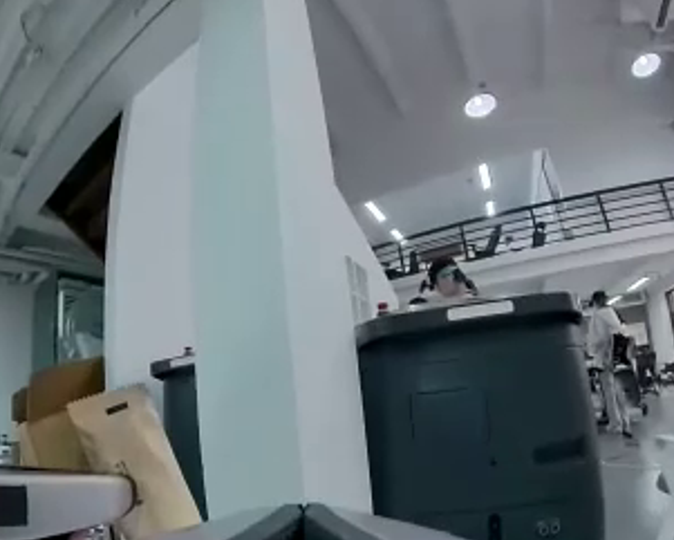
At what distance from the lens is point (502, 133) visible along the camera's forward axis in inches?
212.64

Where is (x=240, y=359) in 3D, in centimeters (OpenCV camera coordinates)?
(-14.5, 13.2, 48.3)

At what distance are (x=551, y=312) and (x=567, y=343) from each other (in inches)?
3.86

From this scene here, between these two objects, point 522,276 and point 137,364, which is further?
point 522,276

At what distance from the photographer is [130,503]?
0.135 metres

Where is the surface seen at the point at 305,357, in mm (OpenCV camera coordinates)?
(-46, 127, 482)

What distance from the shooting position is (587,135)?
496.8cm

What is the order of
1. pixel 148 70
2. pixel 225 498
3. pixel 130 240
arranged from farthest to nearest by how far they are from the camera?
pixel 148 70
pixel 130 240
pixel 225 498

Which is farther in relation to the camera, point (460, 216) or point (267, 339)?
point (460, 216)

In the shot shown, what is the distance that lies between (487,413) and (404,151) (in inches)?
226.81

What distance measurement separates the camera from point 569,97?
4.773 m

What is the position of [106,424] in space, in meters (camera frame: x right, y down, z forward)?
(-0.128, 0.081, 0.149)

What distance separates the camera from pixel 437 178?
6.088m

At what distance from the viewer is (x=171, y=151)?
1.501m

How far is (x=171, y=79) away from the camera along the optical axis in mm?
1595

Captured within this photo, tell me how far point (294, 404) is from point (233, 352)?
0.132m

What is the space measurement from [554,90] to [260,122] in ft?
19.728

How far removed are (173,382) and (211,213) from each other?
659 mm

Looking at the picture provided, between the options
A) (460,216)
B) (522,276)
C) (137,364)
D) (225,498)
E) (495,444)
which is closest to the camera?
(225,498)

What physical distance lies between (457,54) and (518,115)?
1.515 m

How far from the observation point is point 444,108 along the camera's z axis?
5.180 meters

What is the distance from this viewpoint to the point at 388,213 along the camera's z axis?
6496 mm

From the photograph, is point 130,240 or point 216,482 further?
point 130,240
